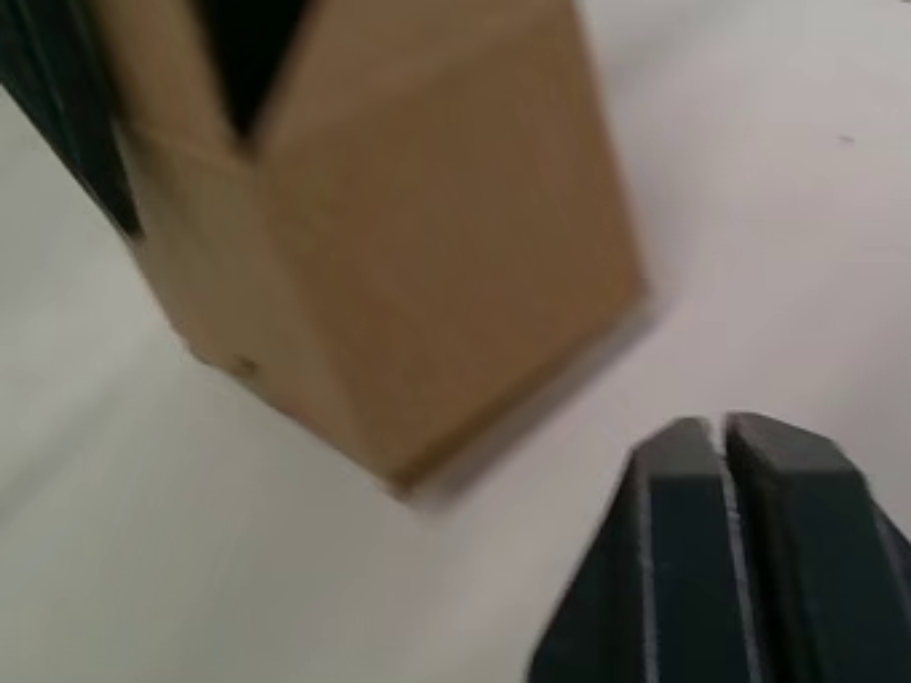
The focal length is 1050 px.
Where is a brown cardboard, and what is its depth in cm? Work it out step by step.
Pixel: (403, 247)
Edges: (127, 150), (583, 42)
Apparent span = √((583 − 127)² + (150 − 42)²) = 469 px
Actual span ≈ 8.2 cm
Distance = focal length × actual span ÷ apparent span = 1050 × 8.2 ÷ 469 = 18.4 cm
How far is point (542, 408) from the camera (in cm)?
20.7
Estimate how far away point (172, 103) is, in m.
0.17
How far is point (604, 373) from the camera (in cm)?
21.1
